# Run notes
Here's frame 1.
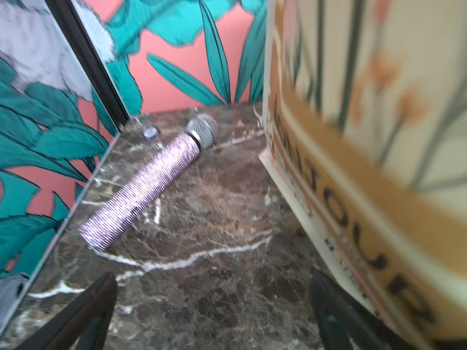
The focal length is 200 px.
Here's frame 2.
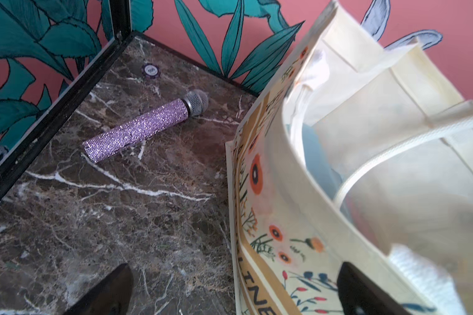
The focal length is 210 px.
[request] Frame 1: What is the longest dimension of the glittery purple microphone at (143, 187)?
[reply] 232 millimetres.
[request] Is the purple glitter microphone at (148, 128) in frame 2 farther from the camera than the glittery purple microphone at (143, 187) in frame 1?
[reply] Yes.
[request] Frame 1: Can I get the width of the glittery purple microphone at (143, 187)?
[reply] 41 millimetres.
